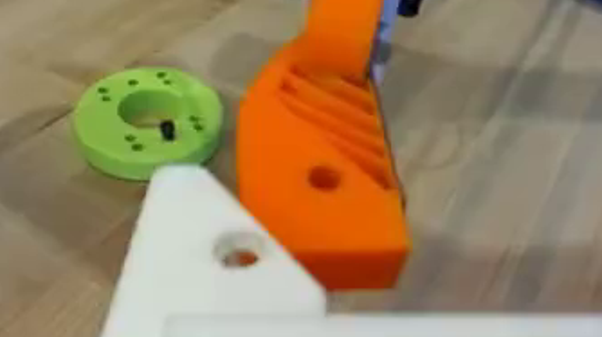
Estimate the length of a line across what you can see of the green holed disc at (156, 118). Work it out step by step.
True size ≈ 8.7 cm
Edge pixels: (77, 142), (219, 100)
Size in pixels = √((219 - 77)² + (142 - 100)²) = 148 px
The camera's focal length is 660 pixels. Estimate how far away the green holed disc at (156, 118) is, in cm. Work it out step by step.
Depth = focal length · true size / size in pixels = 660 · 8.7 / 148 = 38.8 cm
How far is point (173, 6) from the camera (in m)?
0.531
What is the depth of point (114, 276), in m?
0.326
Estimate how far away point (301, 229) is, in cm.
11.3
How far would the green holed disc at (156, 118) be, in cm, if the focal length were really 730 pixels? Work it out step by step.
Depth = focal length · true size / size in pixels = 730 · 8.7 / 148 = 42.9 cm
